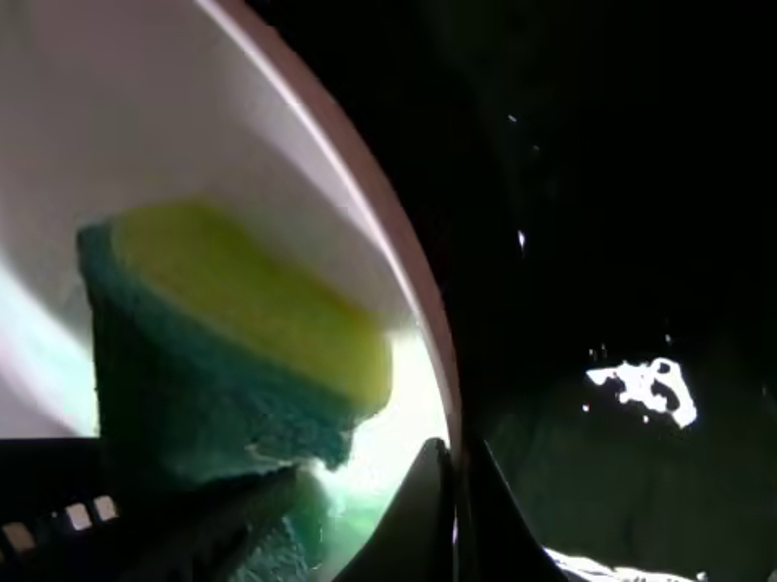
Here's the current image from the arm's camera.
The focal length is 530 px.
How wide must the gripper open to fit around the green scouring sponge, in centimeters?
~5.2 centimeters
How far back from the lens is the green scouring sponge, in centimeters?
~9.1 centimeters
